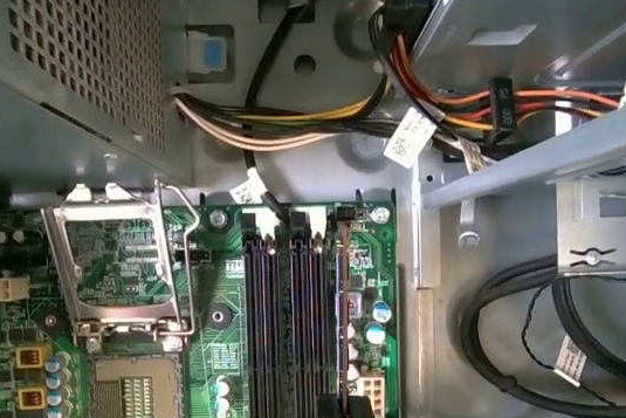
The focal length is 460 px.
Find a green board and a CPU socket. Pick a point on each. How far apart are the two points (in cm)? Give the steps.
Green board: pixel (7, 368), depth ≈ 20.6 cm
CPU socket: pixel (130, 395), depth ≈ 20.7 cm
Difference in the image plane ≈ 5.7 cm
Depth difference = 20.7 - 20.6 = 0.1 cm
Total distance = sqrt(difference in the image plane^2 + depth difference^2) = sqrt(5.7^2 + 0.1^2) = 5.7 cm
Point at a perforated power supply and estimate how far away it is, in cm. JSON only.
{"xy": [55, 62], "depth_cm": 9.5}
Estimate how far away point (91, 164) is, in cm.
14.9
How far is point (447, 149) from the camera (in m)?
0.203
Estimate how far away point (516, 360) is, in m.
0.226
